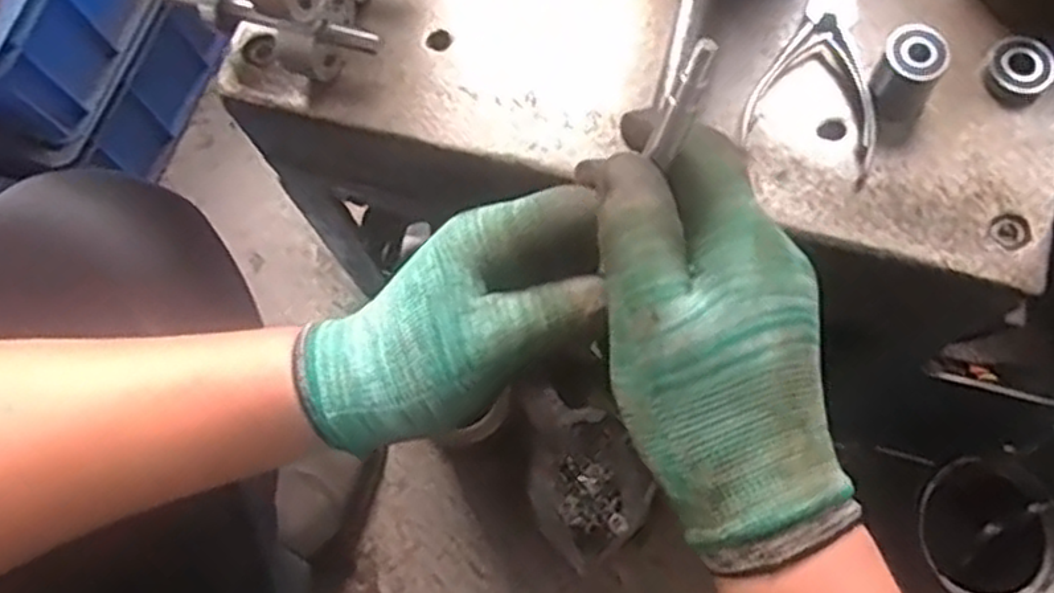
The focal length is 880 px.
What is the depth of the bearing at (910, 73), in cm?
46.2
